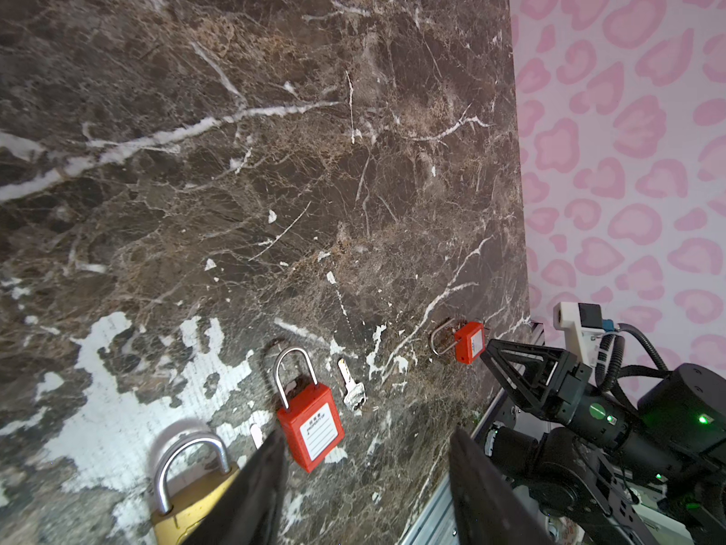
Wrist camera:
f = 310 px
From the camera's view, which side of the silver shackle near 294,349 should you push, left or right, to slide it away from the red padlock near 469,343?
Right
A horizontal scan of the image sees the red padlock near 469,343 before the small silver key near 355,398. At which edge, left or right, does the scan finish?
Left
